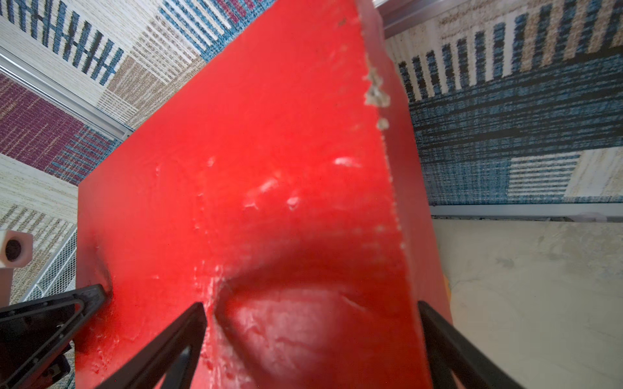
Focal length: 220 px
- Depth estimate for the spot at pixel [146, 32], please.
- 30.9cm.
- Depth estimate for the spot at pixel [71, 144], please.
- 52.3cm.
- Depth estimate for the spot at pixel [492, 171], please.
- 36.2cm.
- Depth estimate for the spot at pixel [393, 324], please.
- 6.8cm.
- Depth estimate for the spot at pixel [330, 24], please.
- 8.1cm.
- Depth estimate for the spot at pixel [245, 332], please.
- 9.7cm.
